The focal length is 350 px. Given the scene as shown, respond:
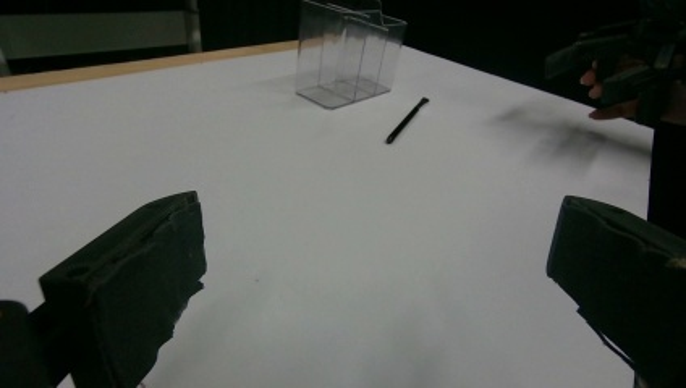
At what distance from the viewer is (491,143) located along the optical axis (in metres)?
0.39

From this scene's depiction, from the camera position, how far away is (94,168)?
0.25 m

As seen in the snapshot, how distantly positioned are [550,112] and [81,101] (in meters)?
0.57

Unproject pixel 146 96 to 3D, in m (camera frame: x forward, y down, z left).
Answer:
(0.356, -0.100, 0.201)

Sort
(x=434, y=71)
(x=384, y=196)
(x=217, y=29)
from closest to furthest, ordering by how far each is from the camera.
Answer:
(x=384, y=196) → (x=434, y=71) → (x=217, y=29)

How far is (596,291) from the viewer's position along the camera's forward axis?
74mm

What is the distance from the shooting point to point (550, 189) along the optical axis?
0.32 m

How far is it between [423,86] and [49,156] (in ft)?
1.43

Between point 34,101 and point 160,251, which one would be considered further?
point 34,101

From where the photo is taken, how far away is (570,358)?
0.599 feet

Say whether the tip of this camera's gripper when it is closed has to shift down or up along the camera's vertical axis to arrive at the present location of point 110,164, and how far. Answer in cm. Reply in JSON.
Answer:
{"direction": "up", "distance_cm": 3.0}

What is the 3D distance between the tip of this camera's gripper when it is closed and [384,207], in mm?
153

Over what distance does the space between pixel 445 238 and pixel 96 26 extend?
1.86 meters

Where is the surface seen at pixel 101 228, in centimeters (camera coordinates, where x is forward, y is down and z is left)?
(20.6, 2.0, 14.3)

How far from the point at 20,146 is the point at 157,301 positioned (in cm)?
28.4

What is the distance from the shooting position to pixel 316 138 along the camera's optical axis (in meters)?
0.34

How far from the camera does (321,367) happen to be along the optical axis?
0.523 feet

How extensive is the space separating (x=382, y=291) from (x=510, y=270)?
92 mm

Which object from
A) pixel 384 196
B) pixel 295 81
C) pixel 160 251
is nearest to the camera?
pixel 160 251

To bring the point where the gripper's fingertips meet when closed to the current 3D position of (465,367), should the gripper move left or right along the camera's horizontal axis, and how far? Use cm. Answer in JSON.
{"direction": "right", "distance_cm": 5.0}

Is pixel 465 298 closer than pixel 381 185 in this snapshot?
Yes

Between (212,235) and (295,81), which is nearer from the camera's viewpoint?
(212,235)

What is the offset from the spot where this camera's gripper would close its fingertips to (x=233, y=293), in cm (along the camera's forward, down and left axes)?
(7.1, 4.5, 6.7)

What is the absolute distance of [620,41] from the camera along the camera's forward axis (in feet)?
1.23

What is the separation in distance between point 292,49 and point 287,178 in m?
0.42

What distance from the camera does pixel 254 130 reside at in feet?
1.09

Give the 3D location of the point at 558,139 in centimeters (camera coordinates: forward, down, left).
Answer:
(42.0, -6.6, -25.9)
